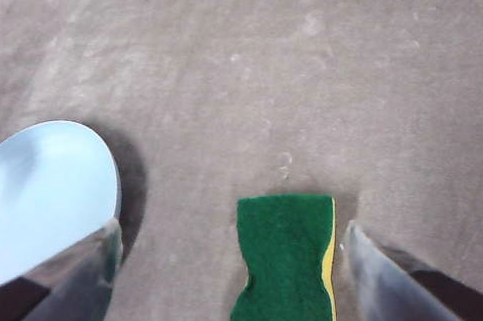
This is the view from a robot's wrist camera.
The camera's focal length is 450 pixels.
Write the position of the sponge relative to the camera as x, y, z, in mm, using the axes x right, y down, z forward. (32, 80, 282)
